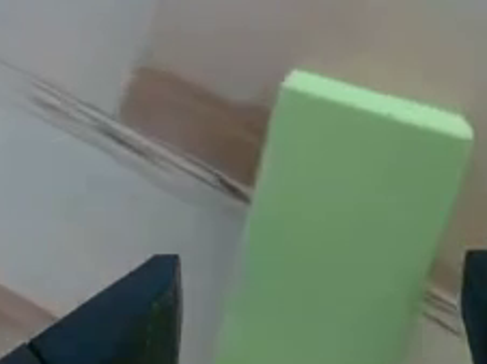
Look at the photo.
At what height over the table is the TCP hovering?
1.8 centimeters
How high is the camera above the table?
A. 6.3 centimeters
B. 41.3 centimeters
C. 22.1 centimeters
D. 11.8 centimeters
D
